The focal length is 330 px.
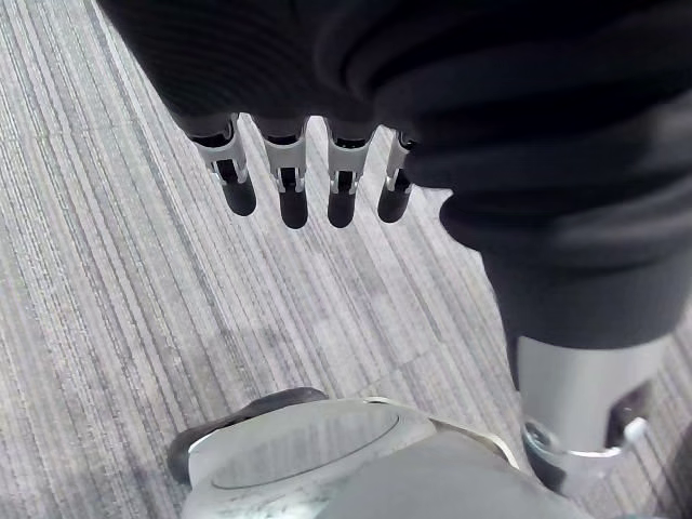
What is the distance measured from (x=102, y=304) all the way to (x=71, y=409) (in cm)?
10.5

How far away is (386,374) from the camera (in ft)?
1.469

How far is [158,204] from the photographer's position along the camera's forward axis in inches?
15.89

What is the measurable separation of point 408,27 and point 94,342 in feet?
1.382

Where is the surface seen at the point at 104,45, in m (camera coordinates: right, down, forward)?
(-0.337, -0.301, 0.437)

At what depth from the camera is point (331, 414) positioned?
0.206m

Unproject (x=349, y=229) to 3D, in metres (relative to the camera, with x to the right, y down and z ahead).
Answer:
(-0.008, -0.060, 0.495)

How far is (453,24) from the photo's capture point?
40 millimetres

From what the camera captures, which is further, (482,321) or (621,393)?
(482,321)

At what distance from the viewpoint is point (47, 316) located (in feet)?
1.092

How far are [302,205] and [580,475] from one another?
15.2 centimetres

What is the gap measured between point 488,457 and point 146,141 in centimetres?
49.5

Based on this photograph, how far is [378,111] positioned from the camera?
6.1cm

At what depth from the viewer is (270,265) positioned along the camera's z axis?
43.4 centimetres

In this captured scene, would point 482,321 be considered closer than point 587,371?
No

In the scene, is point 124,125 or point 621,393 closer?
point 621,393

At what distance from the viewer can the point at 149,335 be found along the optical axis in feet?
1.183

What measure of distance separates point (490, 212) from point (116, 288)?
419 millimetres

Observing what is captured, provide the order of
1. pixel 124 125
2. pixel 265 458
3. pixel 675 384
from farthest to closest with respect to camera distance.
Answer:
pixel 675 384 → pixel 124 125 → pixel 265 458

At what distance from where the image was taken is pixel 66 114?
1.299 feet

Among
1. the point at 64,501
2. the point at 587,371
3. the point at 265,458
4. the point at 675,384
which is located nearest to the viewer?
the point at 587,371

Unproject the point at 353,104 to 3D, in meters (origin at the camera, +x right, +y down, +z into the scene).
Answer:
(0.000, -0.033, 0.065)

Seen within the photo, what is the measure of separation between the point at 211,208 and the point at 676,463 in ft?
3.099
